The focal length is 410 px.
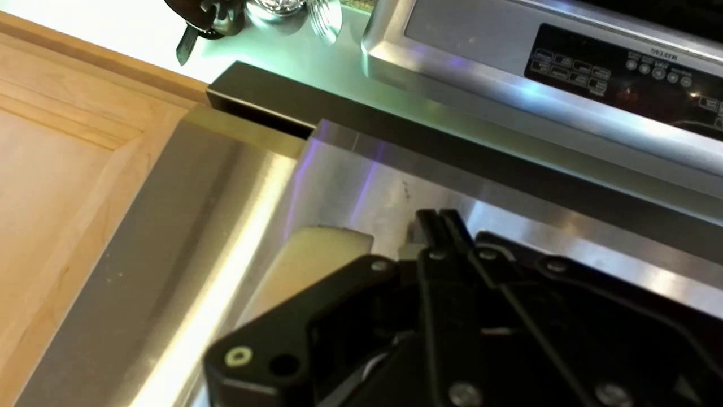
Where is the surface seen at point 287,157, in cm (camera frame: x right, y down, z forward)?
(-4.1, -2.5, 22.3)

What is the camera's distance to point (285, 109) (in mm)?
245

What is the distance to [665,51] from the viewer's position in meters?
0.54

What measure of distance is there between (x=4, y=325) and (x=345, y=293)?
0.934ft

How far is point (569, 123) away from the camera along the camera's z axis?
1.792ft

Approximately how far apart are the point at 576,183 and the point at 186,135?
0.22 m

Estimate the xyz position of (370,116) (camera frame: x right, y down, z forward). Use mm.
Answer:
(4, -54, 255)

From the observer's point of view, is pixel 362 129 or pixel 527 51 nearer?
pixel 362 129

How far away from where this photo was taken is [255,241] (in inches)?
7.99

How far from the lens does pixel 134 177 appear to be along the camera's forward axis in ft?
0.98

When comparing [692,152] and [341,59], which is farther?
[341,59]

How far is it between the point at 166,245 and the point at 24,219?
0.17 metres

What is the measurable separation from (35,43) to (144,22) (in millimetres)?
446

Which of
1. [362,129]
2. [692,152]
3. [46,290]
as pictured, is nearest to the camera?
[362,129]

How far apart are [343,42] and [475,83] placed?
273 millimetres

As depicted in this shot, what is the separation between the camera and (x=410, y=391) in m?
0.08

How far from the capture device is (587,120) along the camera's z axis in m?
0.54

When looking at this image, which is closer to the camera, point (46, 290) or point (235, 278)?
point (235, 278)

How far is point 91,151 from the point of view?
1.006ft

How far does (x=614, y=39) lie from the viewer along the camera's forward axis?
0.55 meters

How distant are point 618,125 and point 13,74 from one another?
24.95 inches

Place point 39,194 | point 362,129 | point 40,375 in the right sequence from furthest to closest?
point 39,194
point 362,129
point 40,375

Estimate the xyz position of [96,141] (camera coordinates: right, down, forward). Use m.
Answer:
(-0.199, -0.047, 0.308)
